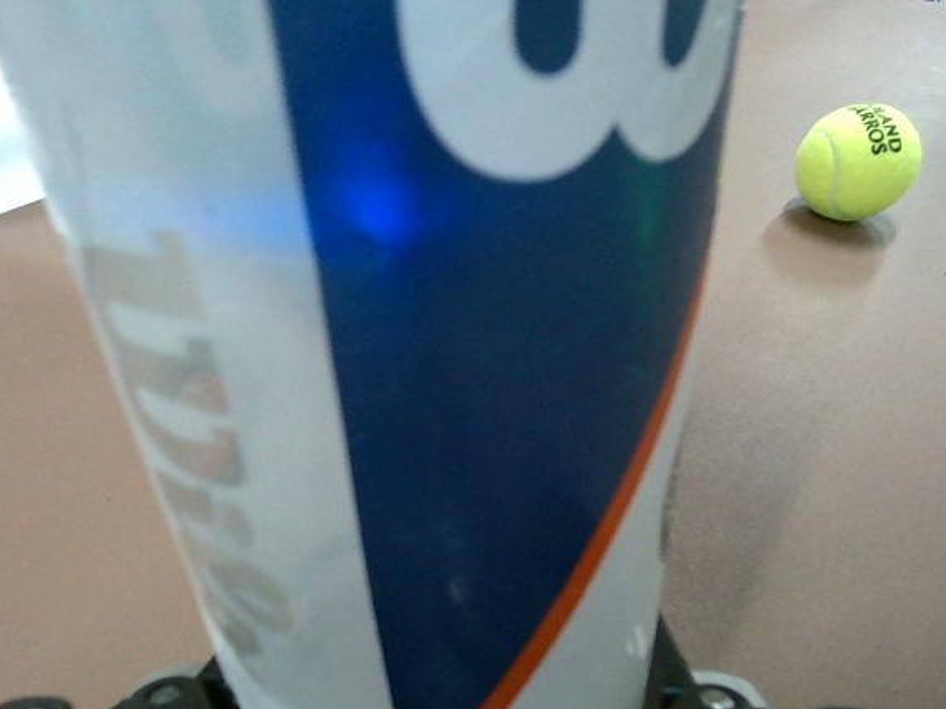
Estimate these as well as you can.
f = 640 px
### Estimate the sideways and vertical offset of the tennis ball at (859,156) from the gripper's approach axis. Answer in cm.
21.4 centimetres to the right; 18.6 centimetres up

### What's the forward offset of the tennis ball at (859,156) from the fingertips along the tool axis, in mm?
217 millimetres

